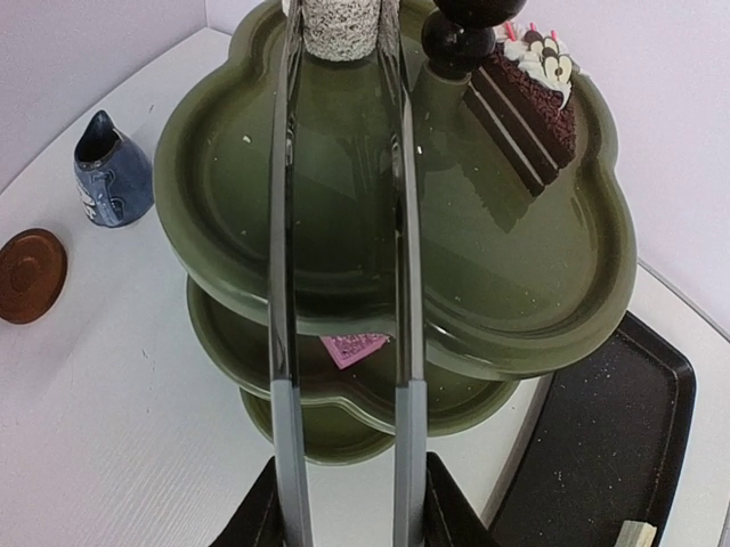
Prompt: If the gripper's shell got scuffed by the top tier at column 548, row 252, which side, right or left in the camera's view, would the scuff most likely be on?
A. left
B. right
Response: B. right

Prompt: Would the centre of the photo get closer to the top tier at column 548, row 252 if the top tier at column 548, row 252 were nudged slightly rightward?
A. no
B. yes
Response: A. no

